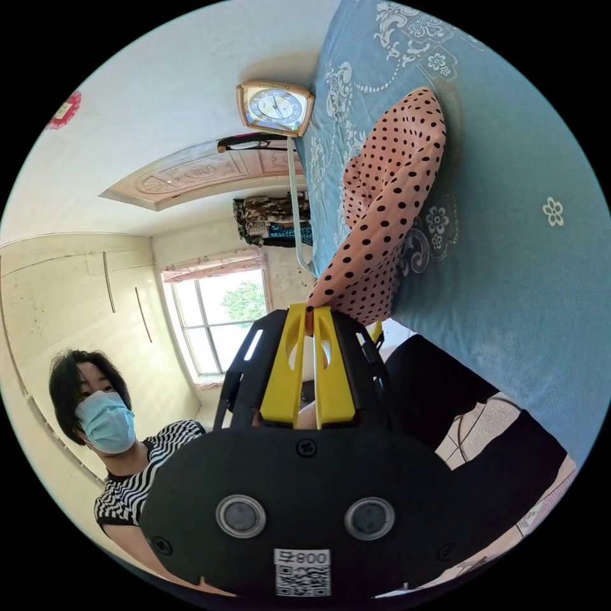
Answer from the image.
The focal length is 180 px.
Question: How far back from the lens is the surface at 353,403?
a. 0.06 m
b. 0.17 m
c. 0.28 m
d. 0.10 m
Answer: a. 0.06 m

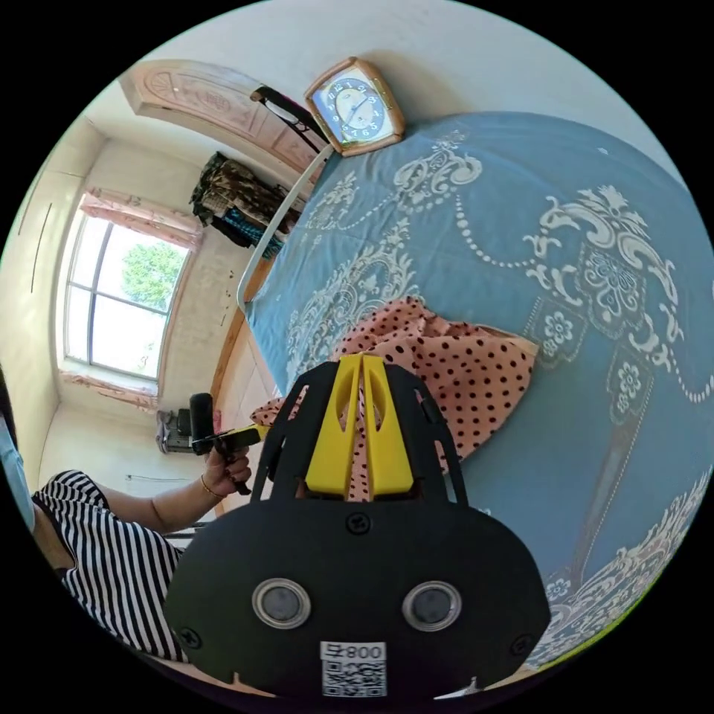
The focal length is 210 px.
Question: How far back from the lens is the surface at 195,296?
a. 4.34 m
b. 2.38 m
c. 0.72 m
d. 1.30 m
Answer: b. 2.38 m

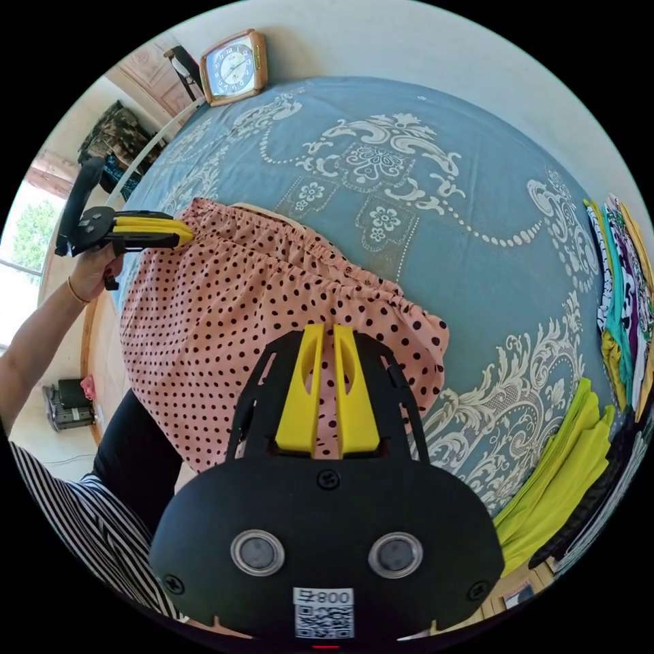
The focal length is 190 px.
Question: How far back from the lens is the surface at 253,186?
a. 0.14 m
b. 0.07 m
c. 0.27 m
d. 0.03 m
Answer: c. 0.27 m

